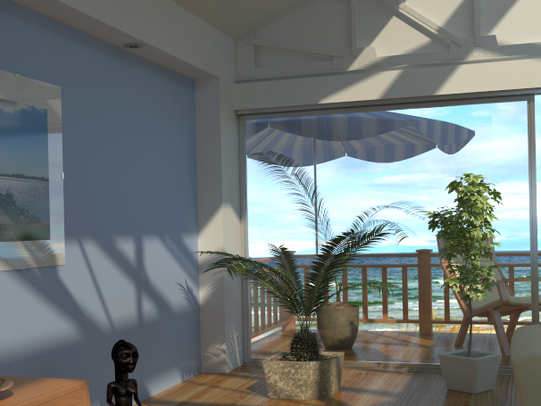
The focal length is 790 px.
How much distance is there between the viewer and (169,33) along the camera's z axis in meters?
5.05

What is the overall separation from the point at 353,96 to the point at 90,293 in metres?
2.56

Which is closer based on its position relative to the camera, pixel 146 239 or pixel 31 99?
pixel 31 99

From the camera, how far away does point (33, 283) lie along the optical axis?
387 cm

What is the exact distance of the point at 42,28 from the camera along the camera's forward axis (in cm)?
403

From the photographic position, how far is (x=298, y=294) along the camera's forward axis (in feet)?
16.7

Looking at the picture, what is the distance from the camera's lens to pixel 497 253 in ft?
18.7

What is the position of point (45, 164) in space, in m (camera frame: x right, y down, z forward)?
(-1.14, -0.20, 4.00)

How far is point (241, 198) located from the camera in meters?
6.26

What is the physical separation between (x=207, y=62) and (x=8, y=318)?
2.65 meters

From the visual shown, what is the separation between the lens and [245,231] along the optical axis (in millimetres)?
6255

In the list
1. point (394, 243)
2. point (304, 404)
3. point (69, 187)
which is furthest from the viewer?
point (394, 243)

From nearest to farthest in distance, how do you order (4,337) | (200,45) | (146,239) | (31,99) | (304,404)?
(4,337) → (31,99) → (304,404) → (146,239) → (200,45)

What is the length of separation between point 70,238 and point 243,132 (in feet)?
7.75

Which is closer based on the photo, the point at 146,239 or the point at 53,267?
the point at 53,267

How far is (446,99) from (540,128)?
21.7 feet

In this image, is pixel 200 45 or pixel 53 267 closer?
pixel 53 267

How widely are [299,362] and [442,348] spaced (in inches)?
55.6

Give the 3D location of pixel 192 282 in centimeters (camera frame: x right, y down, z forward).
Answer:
(-58, 59, 579)

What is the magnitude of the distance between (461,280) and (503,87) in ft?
4.74

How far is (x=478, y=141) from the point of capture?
5.76 m

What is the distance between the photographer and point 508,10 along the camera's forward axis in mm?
5699

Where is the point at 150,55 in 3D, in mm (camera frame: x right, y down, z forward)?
(-772, -944, 5090)
